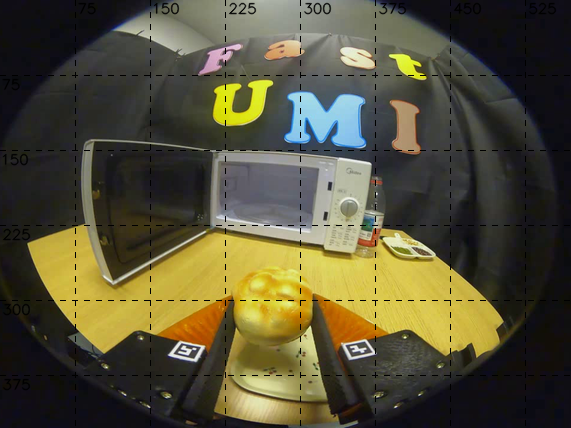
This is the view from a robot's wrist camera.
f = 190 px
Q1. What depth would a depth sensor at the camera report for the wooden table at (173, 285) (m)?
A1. roughly 0.254 m

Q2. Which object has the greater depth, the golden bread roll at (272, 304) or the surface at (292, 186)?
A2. the surface at (292, 186)

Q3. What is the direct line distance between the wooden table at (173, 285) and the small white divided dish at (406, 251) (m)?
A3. roughly 0.548 m

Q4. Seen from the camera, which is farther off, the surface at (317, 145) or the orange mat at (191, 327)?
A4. the surface at (317, 145)

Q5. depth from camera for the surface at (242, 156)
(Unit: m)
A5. roughly 0.437 m

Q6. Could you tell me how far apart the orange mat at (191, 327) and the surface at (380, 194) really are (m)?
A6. roughly 0.457 m

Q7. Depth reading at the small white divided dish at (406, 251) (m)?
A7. roughly 0.452 m

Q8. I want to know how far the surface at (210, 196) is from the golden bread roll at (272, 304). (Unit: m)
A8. roughly 0.440 m

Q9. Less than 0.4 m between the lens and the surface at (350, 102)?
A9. no

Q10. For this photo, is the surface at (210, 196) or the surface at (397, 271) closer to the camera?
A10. the surface at (397, 271)

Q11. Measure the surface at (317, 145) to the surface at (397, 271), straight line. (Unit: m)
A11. roughly 0.619 m

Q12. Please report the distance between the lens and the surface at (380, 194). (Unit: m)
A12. roughly 0.422 m

